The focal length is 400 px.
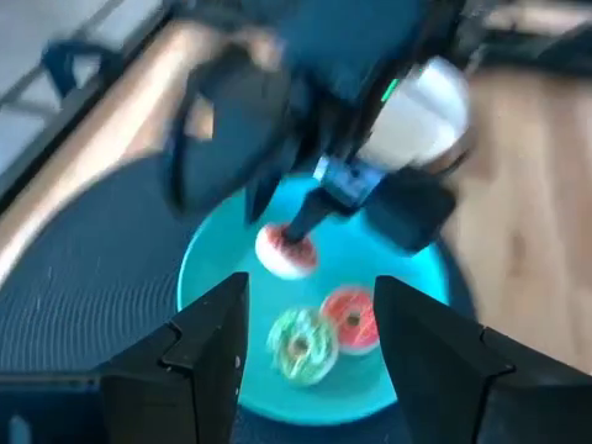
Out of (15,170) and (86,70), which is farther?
(86,70)

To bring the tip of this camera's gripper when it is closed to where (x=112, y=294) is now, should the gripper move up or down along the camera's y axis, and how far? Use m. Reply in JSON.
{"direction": "down", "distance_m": 0.040}

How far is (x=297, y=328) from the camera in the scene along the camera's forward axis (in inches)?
11.02

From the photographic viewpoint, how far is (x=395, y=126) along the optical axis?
445 millimetres

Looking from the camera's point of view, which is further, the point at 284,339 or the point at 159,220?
the point at 159,220

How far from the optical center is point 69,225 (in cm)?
36.4

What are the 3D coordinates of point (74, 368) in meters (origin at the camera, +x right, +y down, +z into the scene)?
(-0.164, 0.108, 0.288)

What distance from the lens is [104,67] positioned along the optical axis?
486 millimetres

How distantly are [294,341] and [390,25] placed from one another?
207mm

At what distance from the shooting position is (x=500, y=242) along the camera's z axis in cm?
36.5

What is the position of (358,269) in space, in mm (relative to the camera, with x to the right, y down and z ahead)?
(52, 40, 339)

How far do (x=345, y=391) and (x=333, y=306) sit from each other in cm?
5.9

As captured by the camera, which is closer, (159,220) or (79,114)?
(159,220)

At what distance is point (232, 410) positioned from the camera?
84 mm

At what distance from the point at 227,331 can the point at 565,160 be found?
47.1cm

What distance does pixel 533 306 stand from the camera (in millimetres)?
328

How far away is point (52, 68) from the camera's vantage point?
48.2 cm

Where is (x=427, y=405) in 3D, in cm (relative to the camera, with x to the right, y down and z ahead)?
(2.6, 3.6, 7.9)

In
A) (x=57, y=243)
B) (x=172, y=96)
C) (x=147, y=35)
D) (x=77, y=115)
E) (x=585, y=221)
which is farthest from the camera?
(x=147, y=35)

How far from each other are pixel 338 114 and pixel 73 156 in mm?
342

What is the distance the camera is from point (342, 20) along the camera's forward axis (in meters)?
0.151

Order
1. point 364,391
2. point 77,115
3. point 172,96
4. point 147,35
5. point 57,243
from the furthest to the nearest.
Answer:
point 147,35
point 172,96
point 77,115
point 57,243
point 364,391

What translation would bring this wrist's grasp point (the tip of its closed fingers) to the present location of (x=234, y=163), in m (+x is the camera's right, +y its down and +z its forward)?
(-0.037, -0.048, 0.084)

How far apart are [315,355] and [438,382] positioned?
20.3cm

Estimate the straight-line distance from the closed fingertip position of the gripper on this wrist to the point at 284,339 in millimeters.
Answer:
182

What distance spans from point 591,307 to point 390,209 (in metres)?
0.229

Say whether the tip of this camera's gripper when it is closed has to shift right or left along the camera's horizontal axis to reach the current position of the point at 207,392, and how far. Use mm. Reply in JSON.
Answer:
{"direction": "left", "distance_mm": 21}
